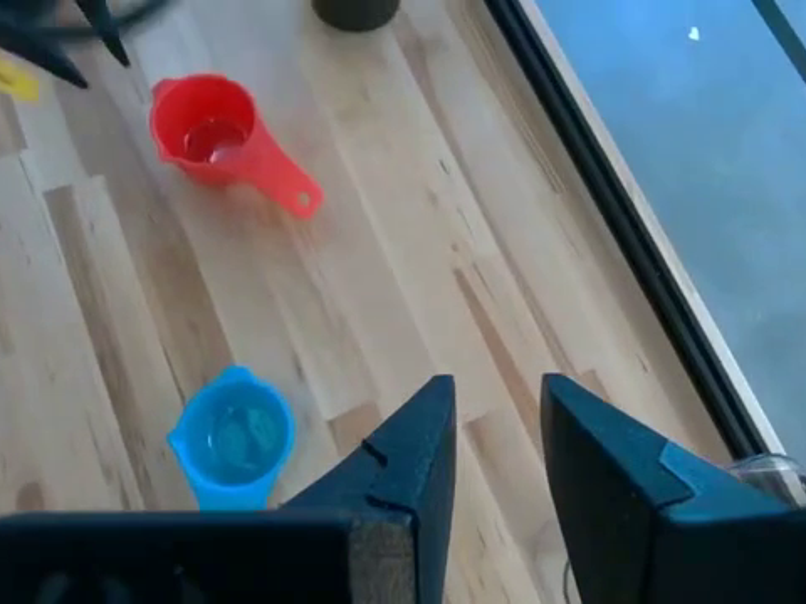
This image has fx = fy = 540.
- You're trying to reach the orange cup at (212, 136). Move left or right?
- Left
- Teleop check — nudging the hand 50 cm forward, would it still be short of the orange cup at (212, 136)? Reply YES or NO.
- NO
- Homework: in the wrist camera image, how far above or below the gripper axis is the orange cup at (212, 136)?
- Up: 2.9 cm
